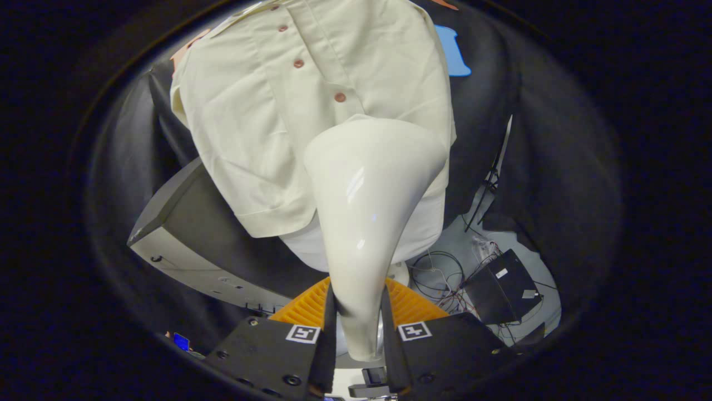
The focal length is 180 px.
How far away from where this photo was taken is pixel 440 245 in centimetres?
103.1

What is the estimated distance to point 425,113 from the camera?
18.1 cm

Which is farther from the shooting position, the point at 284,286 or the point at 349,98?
the point at 284,286

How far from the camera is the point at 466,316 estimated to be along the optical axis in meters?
0.06

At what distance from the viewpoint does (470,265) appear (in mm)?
894

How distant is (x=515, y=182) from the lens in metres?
0.70

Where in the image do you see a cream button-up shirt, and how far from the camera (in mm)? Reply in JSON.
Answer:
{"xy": [261, 122], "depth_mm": 179}

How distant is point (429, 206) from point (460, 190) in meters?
0.58

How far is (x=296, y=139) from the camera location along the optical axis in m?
0.20

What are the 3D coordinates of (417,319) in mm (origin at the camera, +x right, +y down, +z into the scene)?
(31, 69, 77)

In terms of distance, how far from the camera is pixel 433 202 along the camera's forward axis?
291 millimetres

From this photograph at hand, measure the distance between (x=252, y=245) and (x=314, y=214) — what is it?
156 millimetres

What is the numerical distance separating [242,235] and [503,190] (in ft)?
3.85

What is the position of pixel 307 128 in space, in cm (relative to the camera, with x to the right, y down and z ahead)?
(-6.2, -10.8, 19.1)

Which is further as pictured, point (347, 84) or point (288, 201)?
point (288, 201)

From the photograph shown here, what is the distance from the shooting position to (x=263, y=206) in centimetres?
26.6

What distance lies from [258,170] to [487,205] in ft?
4.37

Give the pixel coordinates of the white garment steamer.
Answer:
(370,200)

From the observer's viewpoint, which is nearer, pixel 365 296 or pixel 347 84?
pixel 365 296

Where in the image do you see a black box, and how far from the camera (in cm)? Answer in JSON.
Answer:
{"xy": [503, 287], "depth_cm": 49.1}
